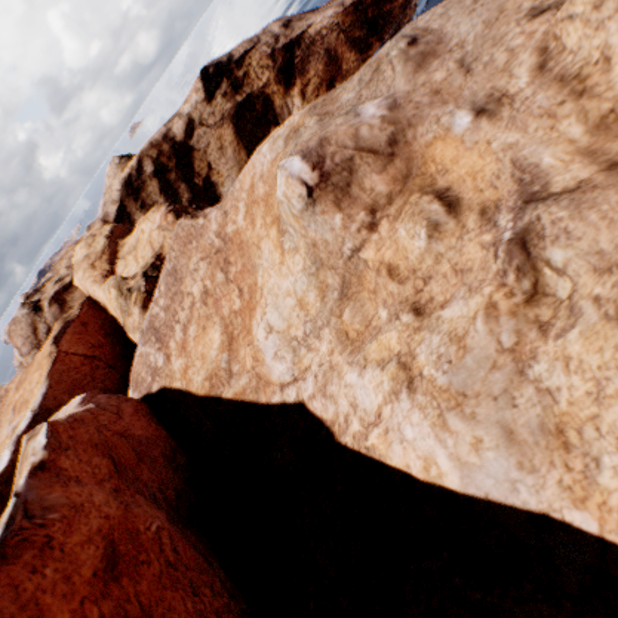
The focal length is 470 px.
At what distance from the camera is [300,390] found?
1597cm

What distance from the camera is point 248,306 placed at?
19188 mm

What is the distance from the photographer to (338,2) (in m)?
44.8

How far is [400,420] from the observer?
11.6m

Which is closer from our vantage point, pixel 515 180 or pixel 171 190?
pixel 515 180

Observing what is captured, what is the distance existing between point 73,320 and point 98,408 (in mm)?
17010

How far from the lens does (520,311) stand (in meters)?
10.3

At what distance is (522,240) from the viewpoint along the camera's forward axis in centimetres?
1047

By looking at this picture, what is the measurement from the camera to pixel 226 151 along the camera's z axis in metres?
45.0

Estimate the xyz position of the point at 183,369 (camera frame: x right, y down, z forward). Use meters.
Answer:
(-5.67, 2.81, 21.37)

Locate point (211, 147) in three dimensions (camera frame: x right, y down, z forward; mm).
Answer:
(-8945, -14660, 45190)

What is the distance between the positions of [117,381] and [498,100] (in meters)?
29.3

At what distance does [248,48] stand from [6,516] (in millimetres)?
44112

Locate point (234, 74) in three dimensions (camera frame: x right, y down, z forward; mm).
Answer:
(-6522, -20571, 44092)

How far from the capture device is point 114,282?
32.5 m

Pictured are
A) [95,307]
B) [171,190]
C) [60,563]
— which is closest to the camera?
[60,563]

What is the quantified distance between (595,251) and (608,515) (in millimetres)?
4940

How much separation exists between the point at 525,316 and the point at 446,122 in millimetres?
6494

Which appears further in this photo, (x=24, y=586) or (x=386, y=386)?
(x=386, y=386)

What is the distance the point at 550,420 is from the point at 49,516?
10.8 m

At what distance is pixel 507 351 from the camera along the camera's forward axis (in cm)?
1021

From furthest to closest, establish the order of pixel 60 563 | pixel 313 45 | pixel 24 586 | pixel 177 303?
pixel 313 45 > pixel 177 303 > pixel 60 563 > pixel 24 586
